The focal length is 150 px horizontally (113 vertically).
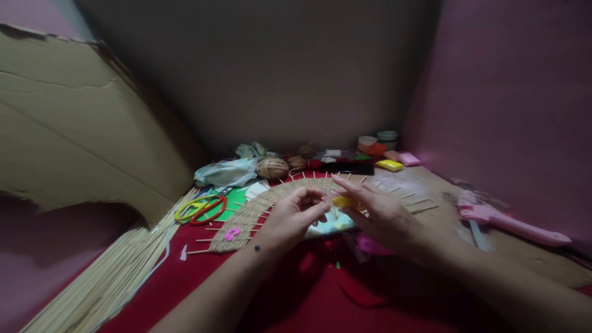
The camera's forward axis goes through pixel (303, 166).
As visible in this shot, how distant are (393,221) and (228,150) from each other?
52.8 centimetres

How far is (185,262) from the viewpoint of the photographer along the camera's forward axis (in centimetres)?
24.4

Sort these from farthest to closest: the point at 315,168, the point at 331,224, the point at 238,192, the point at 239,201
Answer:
the point at 315,168 → the point at 238,192 → the point at 239,201 → the point at 331,224

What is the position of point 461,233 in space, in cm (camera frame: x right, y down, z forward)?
(26.0, 14.7, 24.2)

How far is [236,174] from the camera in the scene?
42.0cm

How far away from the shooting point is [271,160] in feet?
1.392

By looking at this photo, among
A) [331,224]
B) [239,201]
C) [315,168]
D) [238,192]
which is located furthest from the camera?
[315,168]

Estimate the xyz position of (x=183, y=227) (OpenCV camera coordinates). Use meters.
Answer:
(-0.262, 0.177, 0.320)

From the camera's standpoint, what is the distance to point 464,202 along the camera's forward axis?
0.271m

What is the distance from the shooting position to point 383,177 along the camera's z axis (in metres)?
0.402

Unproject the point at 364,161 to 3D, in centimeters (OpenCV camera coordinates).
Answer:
(20.1, -1.9, 48.7)

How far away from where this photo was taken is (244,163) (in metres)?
0.421

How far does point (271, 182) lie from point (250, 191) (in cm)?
6.9

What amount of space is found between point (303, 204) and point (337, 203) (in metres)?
0.051

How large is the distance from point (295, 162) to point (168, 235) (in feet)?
1.176

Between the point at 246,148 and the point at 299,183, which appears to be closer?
the point at 299,183

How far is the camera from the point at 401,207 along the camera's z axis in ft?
0.554

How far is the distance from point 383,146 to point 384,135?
55 millimetres

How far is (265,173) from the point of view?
414 mm

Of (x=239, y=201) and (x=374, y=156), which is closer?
(x=239, y=201)

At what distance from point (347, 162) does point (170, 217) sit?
1.671 ft

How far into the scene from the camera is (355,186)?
184 millimetres

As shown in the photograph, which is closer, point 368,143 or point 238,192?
point 238,192
